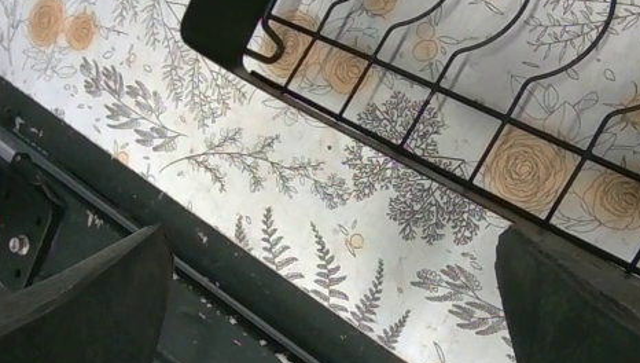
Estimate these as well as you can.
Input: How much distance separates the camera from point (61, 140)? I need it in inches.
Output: 17 inches
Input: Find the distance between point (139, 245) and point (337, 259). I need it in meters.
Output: 0.19 meters
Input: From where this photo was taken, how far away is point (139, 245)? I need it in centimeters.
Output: 13 centimeters
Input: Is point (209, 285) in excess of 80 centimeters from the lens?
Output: no
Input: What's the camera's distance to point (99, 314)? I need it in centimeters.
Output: 11 centimeters
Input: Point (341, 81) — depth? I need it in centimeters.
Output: 32 centimeters
